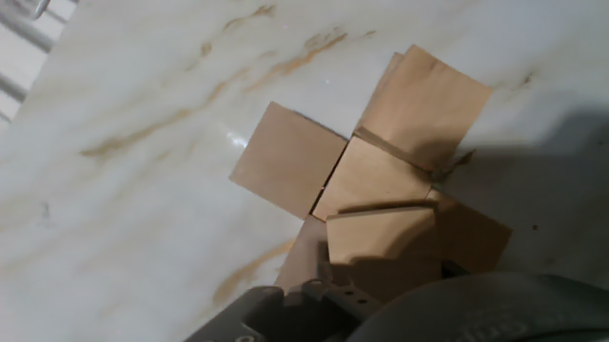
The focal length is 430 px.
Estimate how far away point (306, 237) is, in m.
0.280
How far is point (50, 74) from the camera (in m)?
0.348
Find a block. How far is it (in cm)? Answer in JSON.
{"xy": [286, 162], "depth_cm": 27.8}
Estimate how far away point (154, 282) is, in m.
0.348
